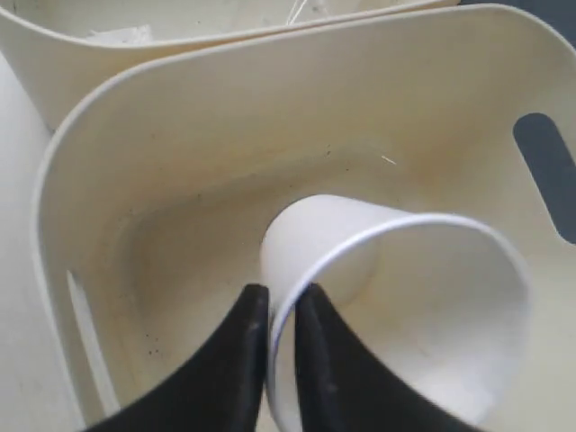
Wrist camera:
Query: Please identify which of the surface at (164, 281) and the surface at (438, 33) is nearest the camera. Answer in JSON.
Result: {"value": "surface at (438, 33)"}
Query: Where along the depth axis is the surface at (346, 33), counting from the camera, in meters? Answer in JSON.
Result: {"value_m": 0.171}
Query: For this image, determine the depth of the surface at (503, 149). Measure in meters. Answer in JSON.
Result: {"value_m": 0.256}
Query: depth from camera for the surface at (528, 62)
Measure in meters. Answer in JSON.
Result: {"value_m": 0.221}
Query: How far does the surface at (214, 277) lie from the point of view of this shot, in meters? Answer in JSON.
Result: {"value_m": 0.268}
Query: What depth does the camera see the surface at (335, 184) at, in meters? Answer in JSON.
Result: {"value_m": 0.305}
